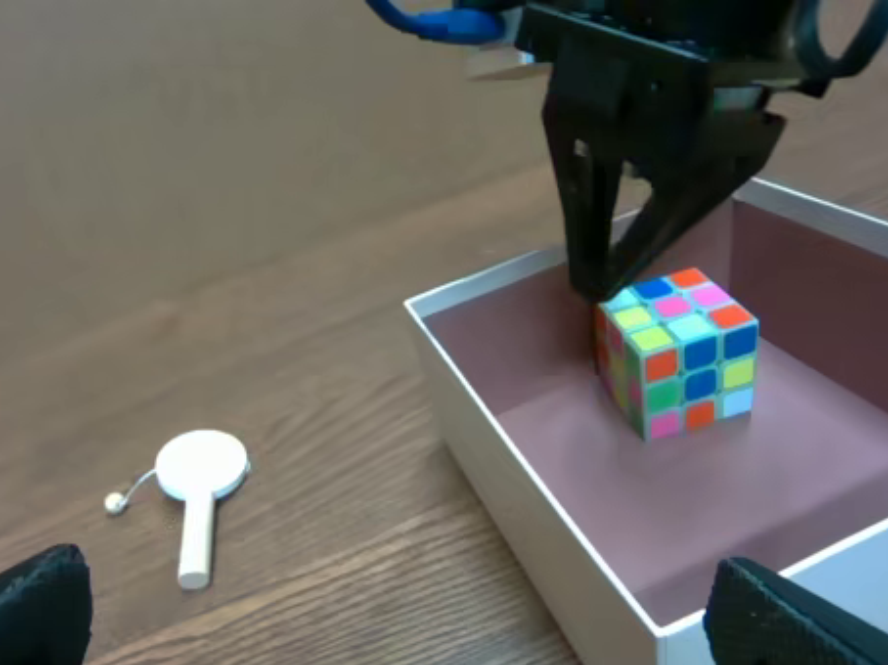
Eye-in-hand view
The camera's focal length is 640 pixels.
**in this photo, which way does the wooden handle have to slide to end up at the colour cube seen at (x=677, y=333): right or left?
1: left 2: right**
2

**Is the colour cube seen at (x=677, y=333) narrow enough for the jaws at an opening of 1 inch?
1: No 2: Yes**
1

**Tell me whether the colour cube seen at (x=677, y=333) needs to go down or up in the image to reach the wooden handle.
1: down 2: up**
1

